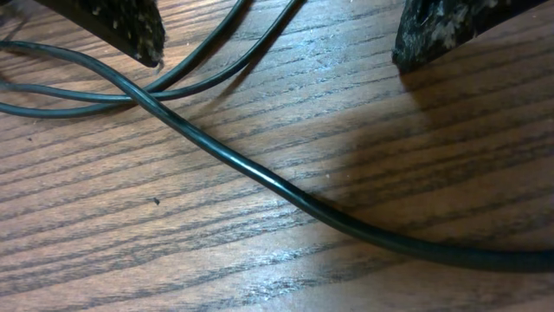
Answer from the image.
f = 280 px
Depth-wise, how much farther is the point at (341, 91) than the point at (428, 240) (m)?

0.020 meters

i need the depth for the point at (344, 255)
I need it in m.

0.082 meters

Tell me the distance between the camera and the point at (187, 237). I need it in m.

0.095 meters

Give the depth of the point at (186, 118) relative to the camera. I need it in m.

0.111 meters

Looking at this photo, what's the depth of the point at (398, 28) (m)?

0.100 meters

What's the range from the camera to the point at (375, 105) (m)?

0.093 meters

